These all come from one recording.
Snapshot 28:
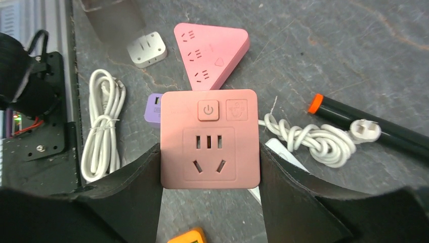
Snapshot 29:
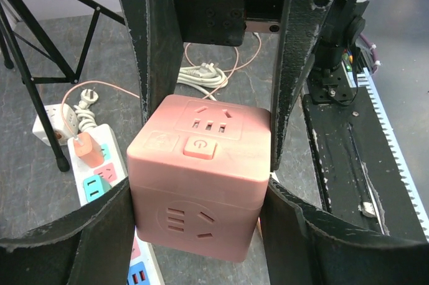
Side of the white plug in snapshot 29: left.
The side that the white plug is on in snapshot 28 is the right.
